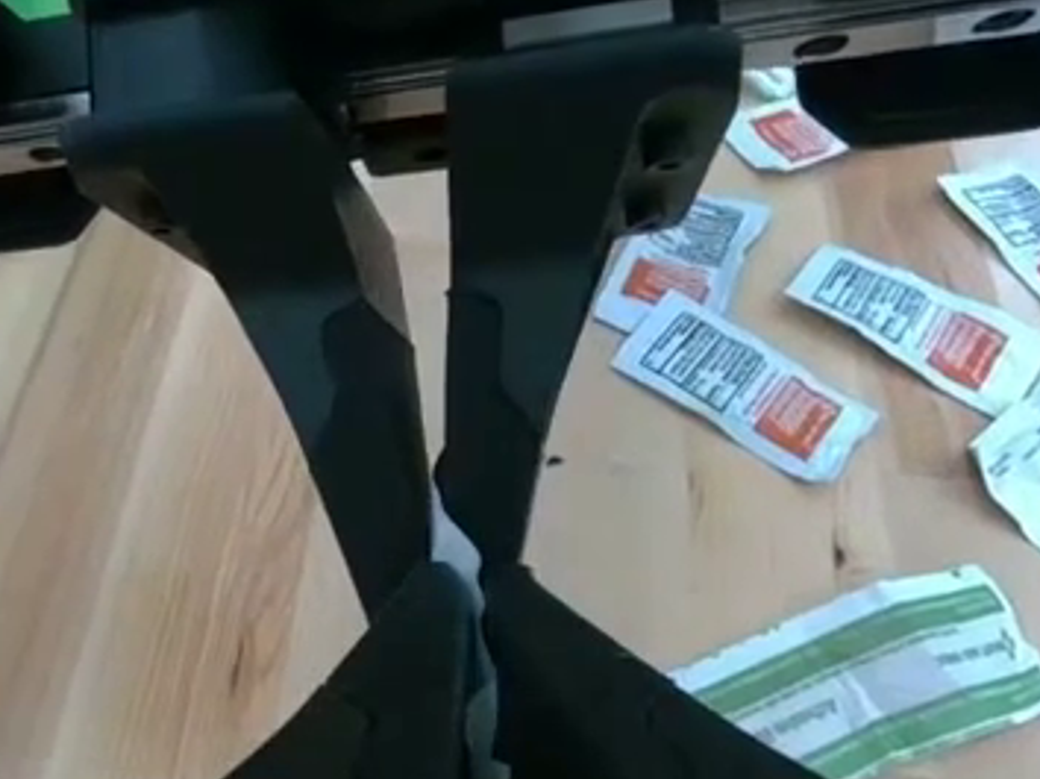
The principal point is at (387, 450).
<question>Report the vector from the camera to the white packet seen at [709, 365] as three numbers in metres, with axes x right, y down, z forward.</question>
<answer>(0.084, -0.022, 0.246)</answer>
<question>Report the vector from the camera to the orange label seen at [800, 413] as three numbers in metres, with axes x right, y down, z forward.</question>
<answer>(0.104, -0.009, 0.239)</answer>
